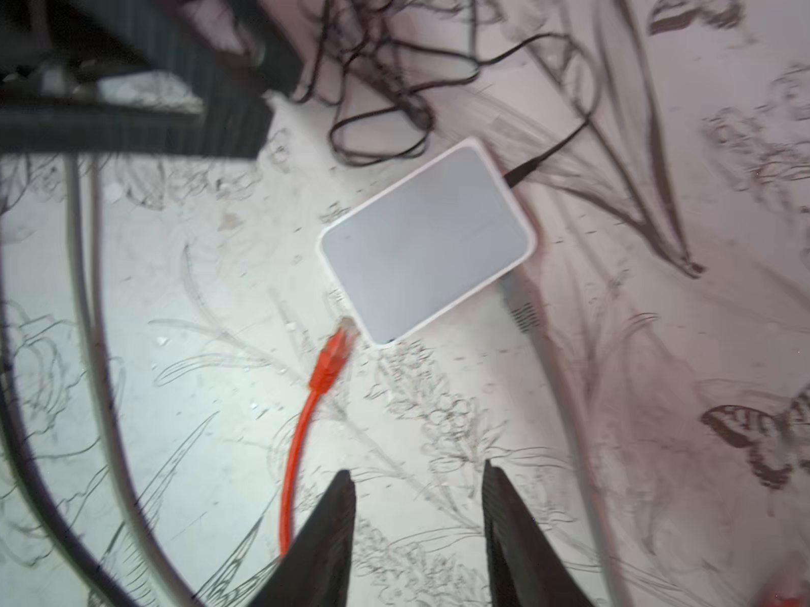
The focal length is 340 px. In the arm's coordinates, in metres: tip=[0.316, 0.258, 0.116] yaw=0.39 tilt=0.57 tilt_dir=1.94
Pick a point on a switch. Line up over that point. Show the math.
Switch: at (424, 236)
Spot straight below the gripper: (411, 407)
Gap right in the picture ≈ 0.008 m
Gap up in the picture ≈ 0.088 m
Picture right, in the arm's axes = (cos(yaw), sin(yaw)) = (cos(0.39), sin(0.39)) = (0.925, 0.380)
Picture up, in the arm's axes = (-sin(yaw), cos(yaw)) = (-0.380, 0.925)
Move = gap right × picture right + gap up × picture up = 0.008 × (0.925, 0.380) + 0.088 × (-0.380, 0.925) = (-0.026, 0.084) m
New position = tip + move = (0.316, 0.258) + (-0.026, 0.084) = (0.290, 0.342) m
Length of the move = √((-0.026)² + 0.084²) = 0.088 m
Lined up to begin with (within 0.02 m)? 0.088 ≥ 0.02, so no
